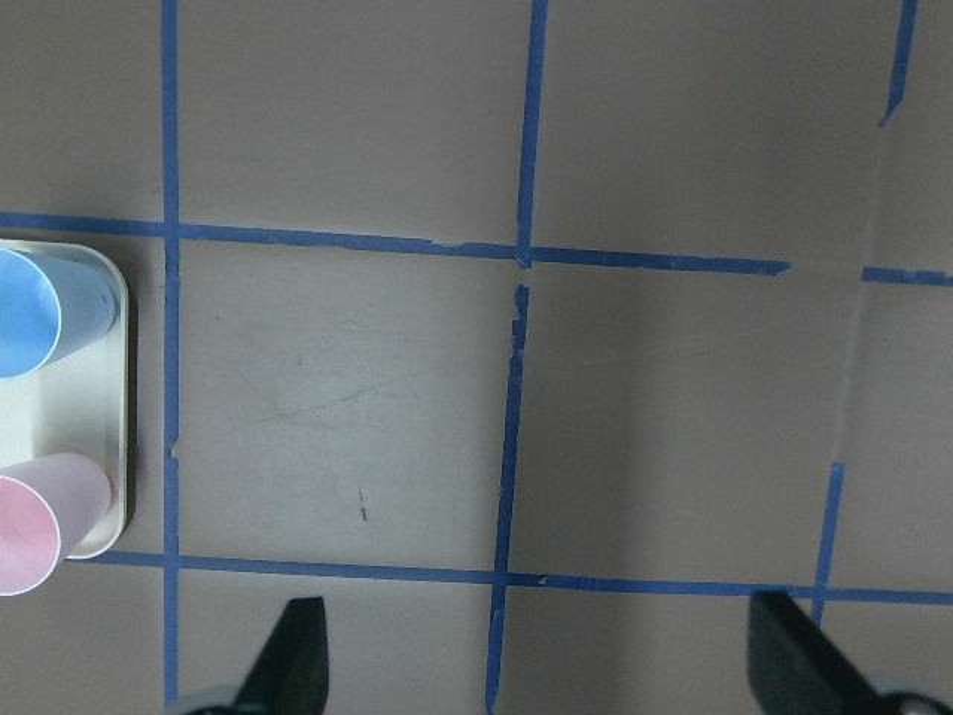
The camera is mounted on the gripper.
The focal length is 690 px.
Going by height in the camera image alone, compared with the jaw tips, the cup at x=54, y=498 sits higher.
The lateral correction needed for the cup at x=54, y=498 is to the left.
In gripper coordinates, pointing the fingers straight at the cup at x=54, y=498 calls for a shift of 27.3 centimetres to the left and 5.5 centimetres down.
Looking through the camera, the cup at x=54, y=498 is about 41.8 centimetres away.
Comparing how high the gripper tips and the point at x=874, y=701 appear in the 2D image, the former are higher.
